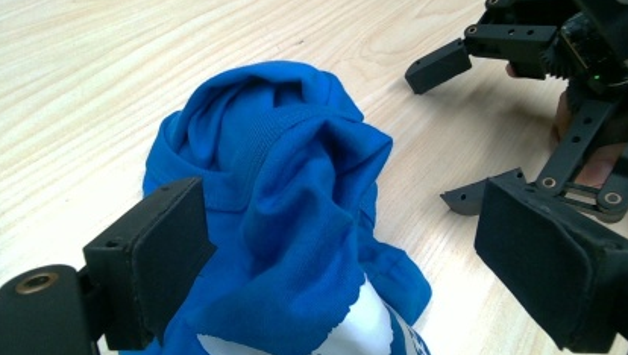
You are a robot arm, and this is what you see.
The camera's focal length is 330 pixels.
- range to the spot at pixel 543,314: 7.2 centimetres
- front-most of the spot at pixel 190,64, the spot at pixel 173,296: the spot at pixel 173,296
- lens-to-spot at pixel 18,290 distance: 5.7 centimetres
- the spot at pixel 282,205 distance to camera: 9.5 centimetres
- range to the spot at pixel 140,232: 6.6 centimetres
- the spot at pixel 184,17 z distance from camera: 24.3 centimetres
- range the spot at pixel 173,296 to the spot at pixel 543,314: 8.4 centimetres
